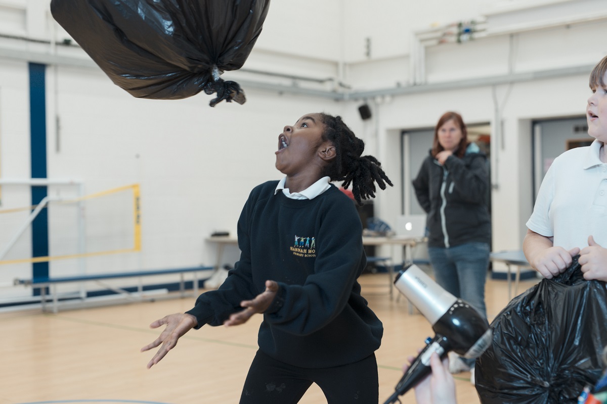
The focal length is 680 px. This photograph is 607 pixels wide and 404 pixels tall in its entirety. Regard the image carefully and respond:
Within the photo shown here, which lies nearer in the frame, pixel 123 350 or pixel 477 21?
pixel 123 350

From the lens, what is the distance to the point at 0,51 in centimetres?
635

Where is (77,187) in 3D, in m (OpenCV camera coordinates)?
(-2.32, -0.15, 6.94)

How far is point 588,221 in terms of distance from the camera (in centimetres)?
149

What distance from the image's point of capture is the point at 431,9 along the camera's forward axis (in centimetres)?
874

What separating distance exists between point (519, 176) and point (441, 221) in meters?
4.54

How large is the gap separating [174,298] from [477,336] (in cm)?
635

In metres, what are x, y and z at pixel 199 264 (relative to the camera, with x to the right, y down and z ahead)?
(-1.24, 0.74, 8.03)

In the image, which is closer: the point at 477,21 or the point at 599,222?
the point at 599,222

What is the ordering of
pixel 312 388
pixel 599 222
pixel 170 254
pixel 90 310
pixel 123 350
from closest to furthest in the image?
pixel 599 222, pixel 312 388, pixel 123 350, pixel 90 310, pixel 170 254

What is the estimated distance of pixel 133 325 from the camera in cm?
556

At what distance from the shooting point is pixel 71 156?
6.92 m

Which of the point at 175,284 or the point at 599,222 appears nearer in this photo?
the point at 599,222

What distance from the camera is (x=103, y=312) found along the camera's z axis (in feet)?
20.7

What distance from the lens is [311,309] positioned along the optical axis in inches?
55.3

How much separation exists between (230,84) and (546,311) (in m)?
1.05

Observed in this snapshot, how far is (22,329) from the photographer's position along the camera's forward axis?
17.8 ft

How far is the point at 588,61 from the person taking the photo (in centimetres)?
740

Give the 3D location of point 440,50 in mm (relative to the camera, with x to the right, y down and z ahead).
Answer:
(1780, -1963, 8750)

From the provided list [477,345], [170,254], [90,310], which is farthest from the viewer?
[170,254]

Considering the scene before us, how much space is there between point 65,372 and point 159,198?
3.78m

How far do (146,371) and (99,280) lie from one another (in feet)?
10.4

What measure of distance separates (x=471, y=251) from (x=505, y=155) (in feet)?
15.5
